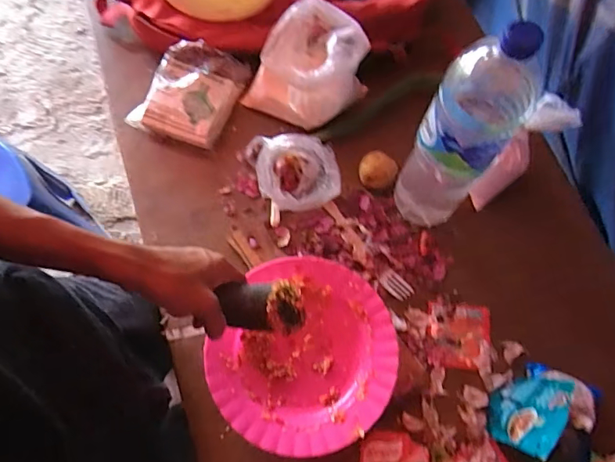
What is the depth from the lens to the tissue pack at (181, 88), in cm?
67.4
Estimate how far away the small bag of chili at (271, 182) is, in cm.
61.4
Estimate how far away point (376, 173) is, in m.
0.636
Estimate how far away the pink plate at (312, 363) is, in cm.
56.3
